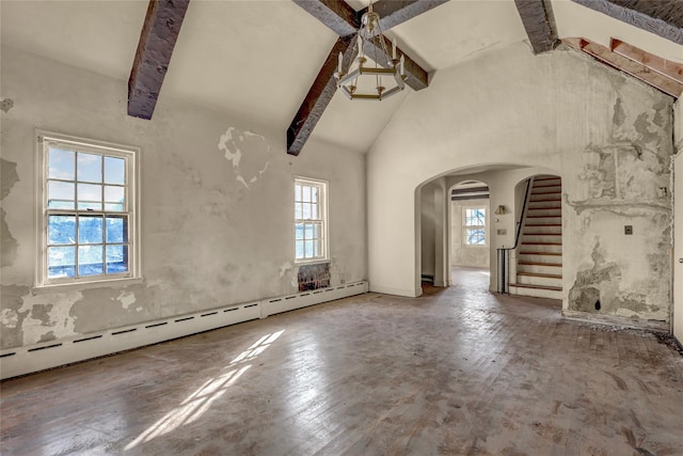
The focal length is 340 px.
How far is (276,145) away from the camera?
5.70 meters

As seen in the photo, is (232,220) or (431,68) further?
(431,68)

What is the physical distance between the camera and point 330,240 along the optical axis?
666cm

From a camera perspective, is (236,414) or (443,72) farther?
(443,72)

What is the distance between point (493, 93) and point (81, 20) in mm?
5741

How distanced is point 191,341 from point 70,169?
7.95 ft

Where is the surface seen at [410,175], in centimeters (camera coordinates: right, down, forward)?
(140, -106, 684)

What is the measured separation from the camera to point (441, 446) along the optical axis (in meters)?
2.16

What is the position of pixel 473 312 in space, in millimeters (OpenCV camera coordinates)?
(2213, 1416, 5652)

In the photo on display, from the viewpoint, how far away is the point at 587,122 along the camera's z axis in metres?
5.03

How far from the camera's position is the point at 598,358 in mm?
3625

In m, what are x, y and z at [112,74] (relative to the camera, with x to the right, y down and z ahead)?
(-2.63, -1.77, 3.87)

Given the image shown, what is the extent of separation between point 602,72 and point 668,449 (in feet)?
16.0

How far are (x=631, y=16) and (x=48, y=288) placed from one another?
19.7 feet

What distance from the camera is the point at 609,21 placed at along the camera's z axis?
11.7 ft

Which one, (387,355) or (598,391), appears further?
(387,355)

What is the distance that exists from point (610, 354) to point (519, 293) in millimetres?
3440

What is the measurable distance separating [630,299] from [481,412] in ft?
12.4

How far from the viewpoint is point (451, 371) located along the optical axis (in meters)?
3.31

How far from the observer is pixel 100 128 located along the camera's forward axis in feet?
12.6

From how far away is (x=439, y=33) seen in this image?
5137mm

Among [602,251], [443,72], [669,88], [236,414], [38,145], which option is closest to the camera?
[236,414]

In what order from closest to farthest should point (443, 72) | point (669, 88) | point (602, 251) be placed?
point (669, 88)
point (602, 251)
point (443, 72)
